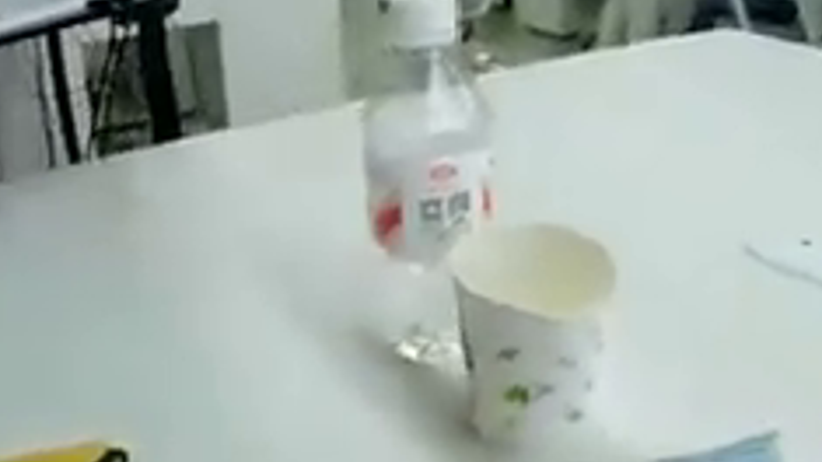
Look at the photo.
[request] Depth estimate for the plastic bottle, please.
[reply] about 32.0 cm
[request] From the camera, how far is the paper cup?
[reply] about 29.4 cm
